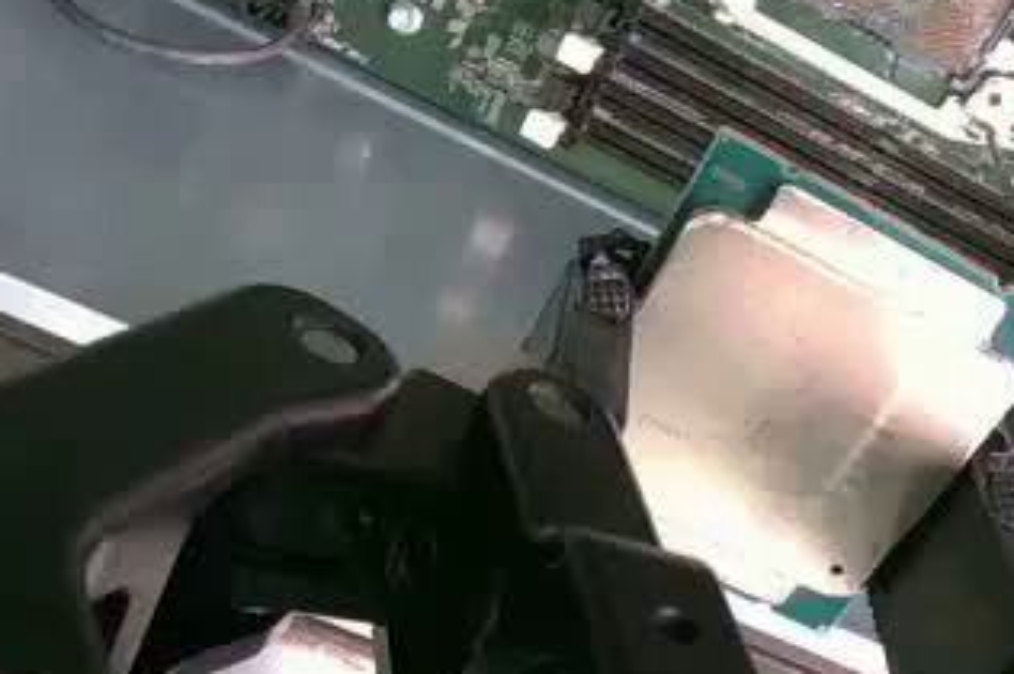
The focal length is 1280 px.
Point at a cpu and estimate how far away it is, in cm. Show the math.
Pixel: (774, 348)
Edges: (637, 304), (947, 479)
Span in pixels = sqrt((947 - 637)^2 + (479 - 304)^2) = 356 px
Actual span: about 4.4 cm
Distance from the camera = focal length * actual span / span in pixels = 1280 * 4.4 / 356 = 15.8 cm
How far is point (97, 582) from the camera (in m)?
0.08
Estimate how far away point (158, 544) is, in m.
0.09
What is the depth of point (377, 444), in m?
0.11
